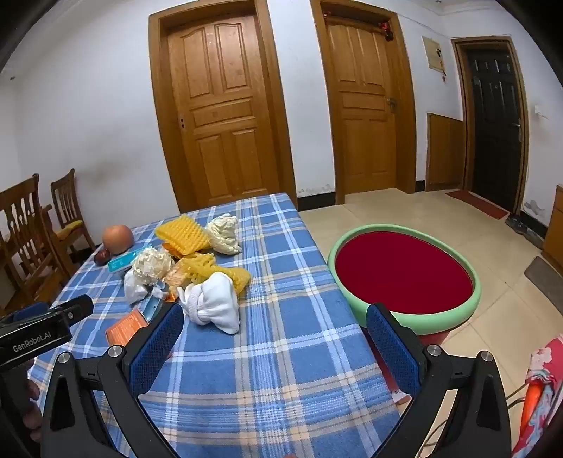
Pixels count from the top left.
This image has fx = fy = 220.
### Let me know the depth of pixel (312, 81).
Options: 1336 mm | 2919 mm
1336 mm

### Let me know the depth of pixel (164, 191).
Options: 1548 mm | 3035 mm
1548 mm

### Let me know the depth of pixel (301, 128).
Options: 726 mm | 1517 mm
1517 mm

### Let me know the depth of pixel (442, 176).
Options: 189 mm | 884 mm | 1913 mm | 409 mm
1913 mm

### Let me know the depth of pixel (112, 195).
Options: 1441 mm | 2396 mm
1441 mm

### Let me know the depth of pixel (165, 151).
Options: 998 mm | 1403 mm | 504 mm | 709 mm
1403 mm

